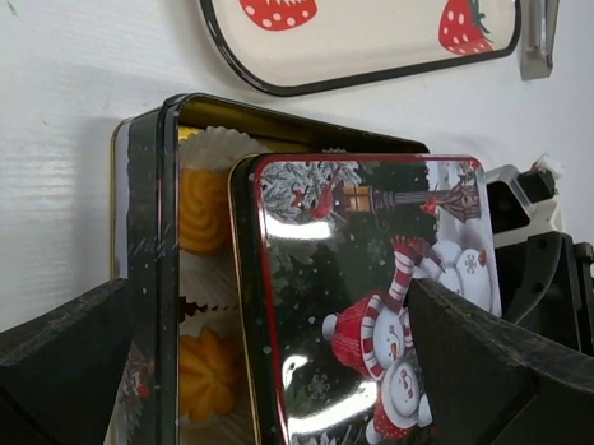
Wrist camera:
Measure how far the tin at (143,302) and the lid at (376,341) are from each other. A rough figure will do.
Answer:
10 cm
The tin at (143,302) is how far from the camera? A rough figure will do.
Answer:
20 cm
What distance separates the spot at pixel (451,392) from the camera? A rough figure will do.
Answer:
11 cm
Which is at a greater distance from the camera, the spot at pixel (590,296) or the lid at (376,341)?
Answer:
the spot at pixel (590,296)
depth of the spot at pixel (496,309)
A rough figure will do.
Answer:
28 cm
Under 30 cm from the camera, the spot at pixel (194,311)? Write 1 for yes and 0 for no.
Answer:
1
What's the spatial distance between the spot at pixel (194,311) and the spot at pixel (451,392)? A rough figure will do.
Answer:
13 cm
